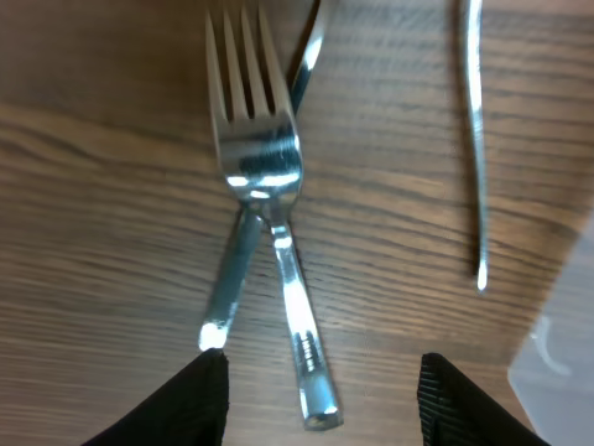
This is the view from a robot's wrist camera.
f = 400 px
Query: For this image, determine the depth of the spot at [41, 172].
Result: approximately 14.7 cm
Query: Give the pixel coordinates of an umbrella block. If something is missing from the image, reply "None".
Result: None
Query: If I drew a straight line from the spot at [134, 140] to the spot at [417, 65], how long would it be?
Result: approximately 10.1 cm
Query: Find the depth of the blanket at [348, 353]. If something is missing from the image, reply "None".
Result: None
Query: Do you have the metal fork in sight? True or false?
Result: true
